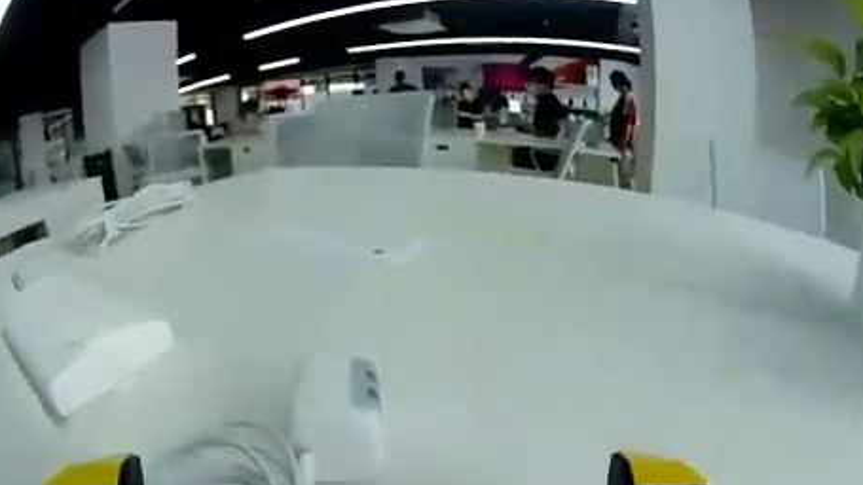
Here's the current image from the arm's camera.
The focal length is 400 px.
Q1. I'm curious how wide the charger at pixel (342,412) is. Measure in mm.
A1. 32 millimeters

